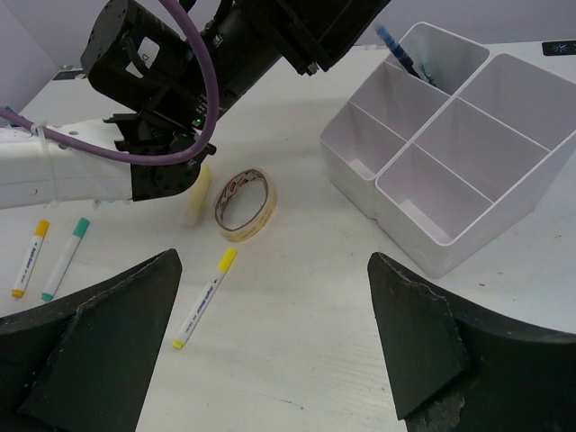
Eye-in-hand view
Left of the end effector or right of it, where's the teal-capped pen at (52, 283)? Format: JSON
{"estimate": "left"}
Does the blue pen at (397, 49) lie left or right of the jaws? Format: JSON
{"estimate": "right"}
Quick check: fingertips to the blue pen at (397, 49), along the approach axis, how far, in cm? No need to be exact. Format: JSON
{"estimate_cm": 27}
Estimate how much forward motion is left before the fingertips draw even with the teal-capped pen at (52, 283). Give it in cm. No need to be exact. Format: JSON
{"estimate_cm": 14}
